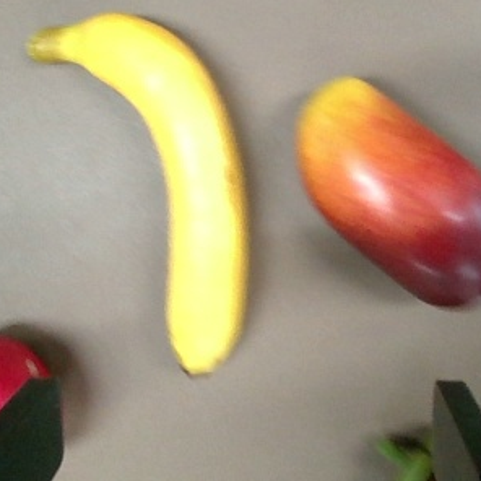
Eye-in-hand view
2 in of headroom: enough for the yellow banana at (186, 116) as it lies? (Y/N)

Y

